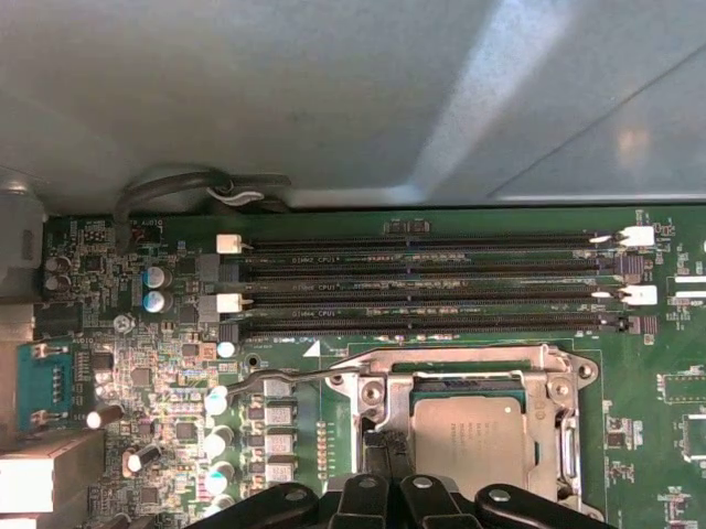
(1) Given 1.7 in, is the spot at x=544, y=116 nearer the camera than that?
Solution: no
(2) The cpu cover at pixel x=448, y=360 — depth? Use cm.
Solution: The distance between the lens and the cpu cover at pixel x=448, y=360 is 16.4 cm.
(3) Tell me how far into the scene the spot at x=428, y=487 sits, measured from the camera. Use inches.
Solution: Relative to the camera, the spot at x=428, y=487 sits at a depth of 4.2 in.
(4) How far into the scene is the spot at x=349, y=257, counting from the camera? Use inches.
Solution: The spot at x=349, y=257 has a depth from the camera of 6.6 in.
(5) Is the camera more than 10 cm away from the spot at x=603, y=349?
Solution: yes
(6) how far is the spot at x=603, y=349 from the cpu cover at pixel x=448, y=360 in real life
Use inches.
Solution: Measured point to point, the cpu cover at pixel x=448, y=360 and the spot at x=603, y=349 are 2.4 in apart.
